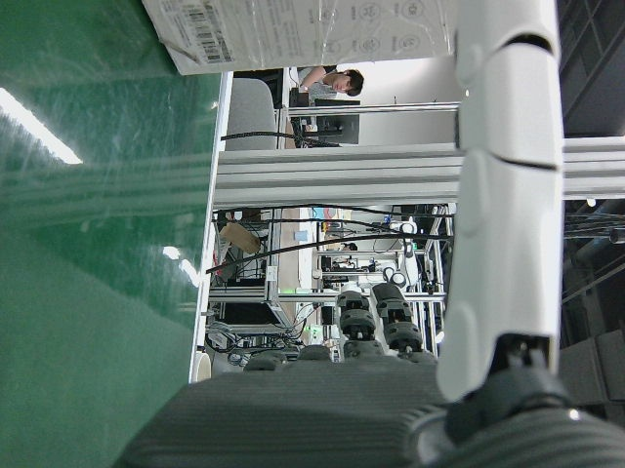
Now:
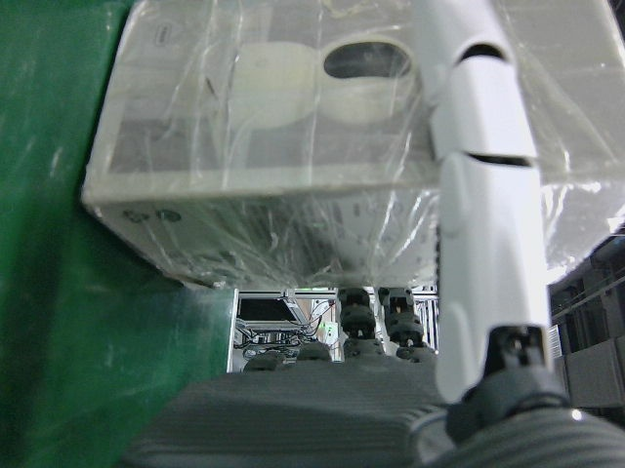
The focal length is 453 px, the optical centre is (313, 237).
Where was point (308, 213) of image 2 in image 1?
moved
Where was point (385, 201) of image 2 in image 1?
moved
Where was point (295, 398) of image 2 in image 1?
on the gripper
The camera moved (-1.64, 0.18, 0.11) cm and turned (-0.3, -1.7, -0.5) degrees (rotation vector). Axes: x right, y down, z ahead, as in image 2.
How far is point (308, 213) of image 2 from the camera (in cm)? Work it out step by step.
Same point in image 1: it moved, so can't triangulate
Estimated depth ≈ 11.3 cm
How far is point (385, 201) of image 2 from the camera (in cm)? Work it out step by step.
Same point in image 1: it moved, so can't triangulate
Estimated depth ≈ 10.4 cm
